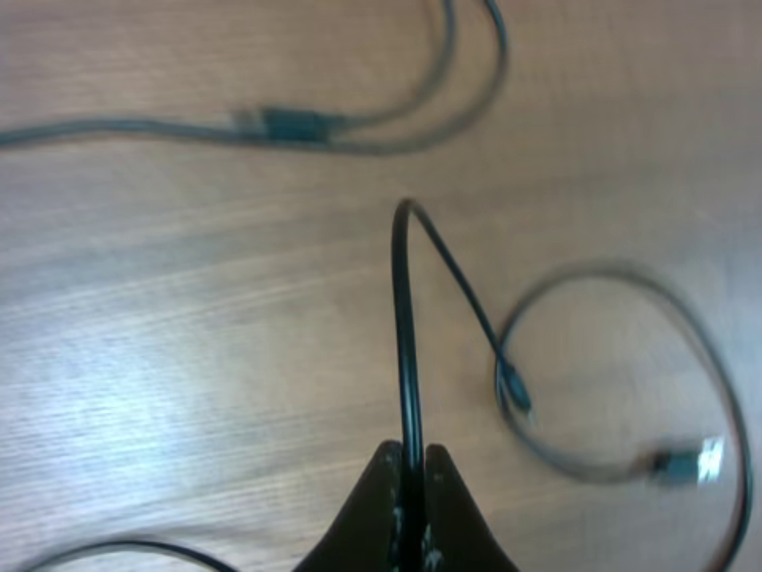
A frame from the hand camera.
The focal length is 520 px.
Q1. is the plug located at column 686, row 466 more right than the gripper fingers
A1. Yes.

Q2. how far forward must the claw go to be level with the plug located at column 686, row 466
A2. About 10.7 centimetres.

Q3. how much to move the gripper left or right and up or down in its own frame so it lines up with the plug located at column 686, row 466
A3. Right by 12.6 centimetres; down by 10.7 centimetres.

